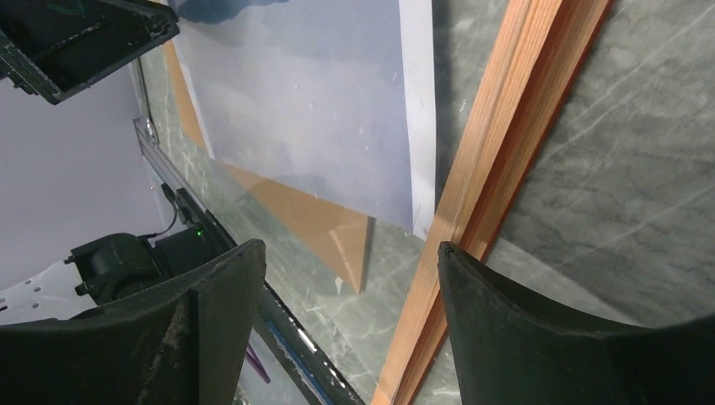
The estimated depth of the spot at pixel (70, 187) from the camera is 620 mm.
The distance from the camera to the spot at pixel (224, 30) is 261 mm.
The spot at pixel (13, 143) lies at roughly 534 mm from the camera.
Measured in 3D, the distance from the spot at pixel (478, 319) to the spot at pixel (13, 143) is 712 mm.
Looking at the spot at pixel (356, 345) and the spot at pixel (478, 319), what sits nearer the lens is the spot at pixel (478, 319).
